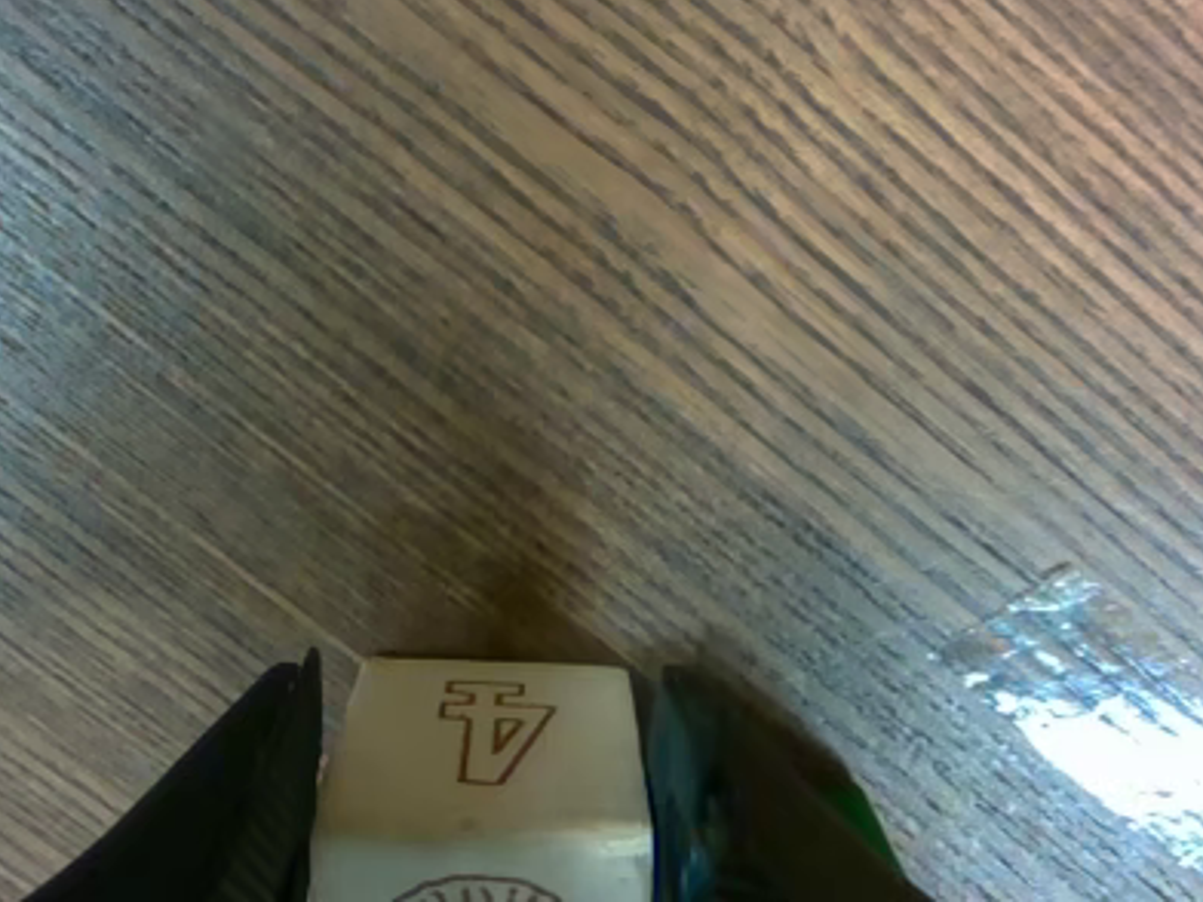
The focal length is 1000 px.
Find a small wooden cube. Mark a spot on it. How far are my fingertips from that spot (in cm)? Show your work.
Where the fingertips would meet: at (482, 712), depth ≈ 9.5 cm
Small wooden cube: at (483, 805), depth ≈ 8.8 cm
Forward = object depth − fingertip depth = 8.8 − 9.5 = -0.7 cm
Right of the fingertips ≈ 0.0 cm
Down from the fingertips ≈ 0.6 cm
Straight-line distance = √(forward² + right² + down²) = √((-0.7)² + 0.0² + 0.6²) = 0.9 cm
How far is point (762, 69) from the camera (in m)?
0.10
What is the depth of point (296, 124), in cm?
10.4
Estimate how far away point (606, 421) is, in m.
0.11
